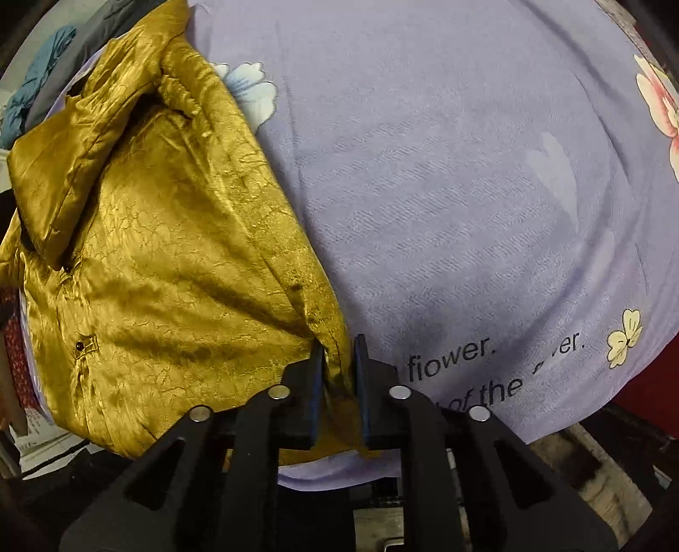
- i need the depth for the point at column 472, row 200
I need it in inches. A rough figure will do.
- 5 inches
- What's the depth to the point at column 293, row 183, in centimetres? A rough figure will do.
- 14 centimetres
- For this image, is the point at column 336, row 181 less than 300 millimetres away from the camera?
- Yes
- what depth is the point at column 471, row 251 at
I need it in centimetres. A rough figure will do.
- 12 centimetres
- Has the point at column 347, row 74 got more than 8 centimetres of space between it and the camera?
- Yes
